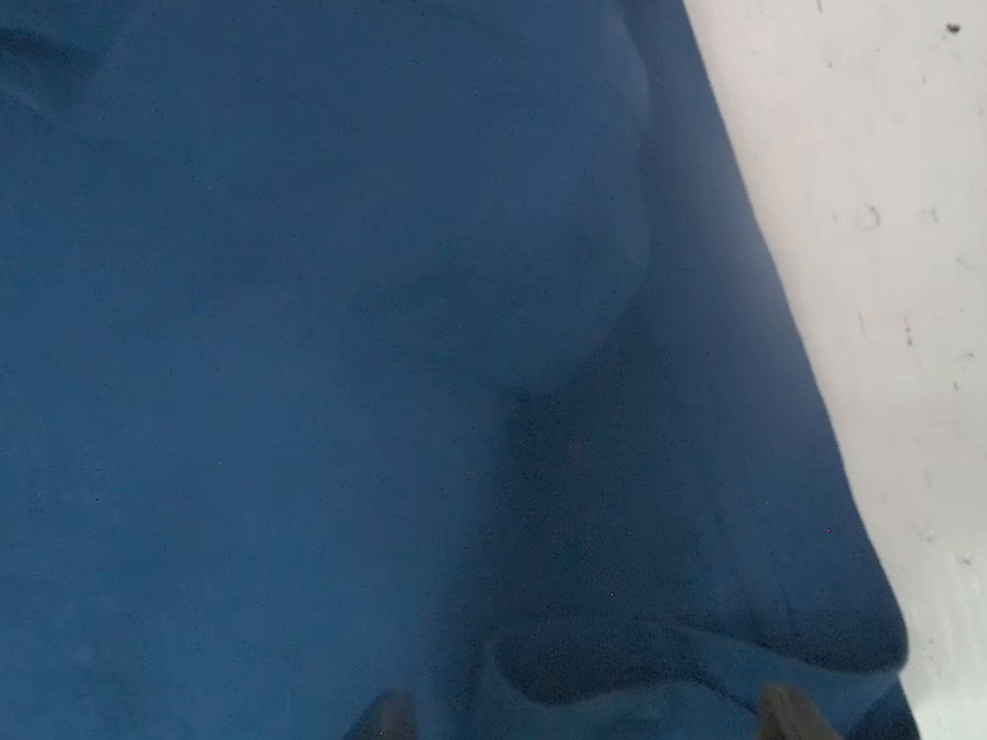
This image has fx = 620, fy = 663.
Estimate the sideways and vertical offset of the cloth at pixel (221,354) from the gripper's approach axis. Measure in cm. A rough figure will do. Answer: 6 centimetres to the left, 4 centimetres up
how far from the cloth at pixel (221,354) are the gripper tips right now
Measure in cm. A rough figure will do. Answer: 8 centimetres
